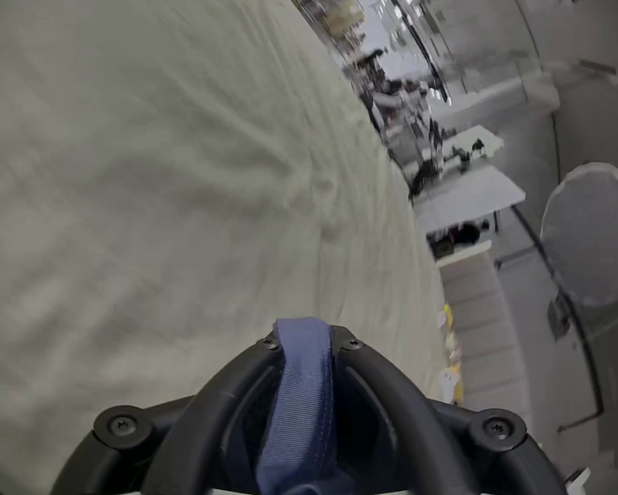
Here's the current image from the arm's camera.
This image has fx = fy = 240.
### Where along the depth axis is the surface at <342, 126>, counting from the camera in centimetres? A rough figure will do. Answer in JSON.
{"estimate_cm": 46}

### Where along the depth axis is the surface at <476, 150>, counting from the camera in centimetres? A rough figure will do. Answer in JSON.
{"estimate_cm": 245}

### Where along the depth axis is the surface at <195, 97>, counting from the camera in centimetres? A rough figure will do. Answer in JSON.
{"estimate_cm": 14}

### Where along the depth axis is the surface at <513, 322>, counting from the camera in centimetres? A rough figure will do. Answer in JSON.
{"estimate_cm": 88}

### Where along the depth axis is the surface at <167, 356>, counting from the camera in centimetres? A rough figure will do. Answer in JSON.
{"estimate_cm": 9}

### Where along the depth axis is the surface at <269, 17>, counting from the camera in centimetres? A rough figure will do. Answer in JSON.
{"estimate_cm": 32}

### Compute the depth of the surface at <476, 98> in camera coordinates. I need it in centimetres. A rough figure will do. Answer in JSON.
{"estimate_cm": 424}

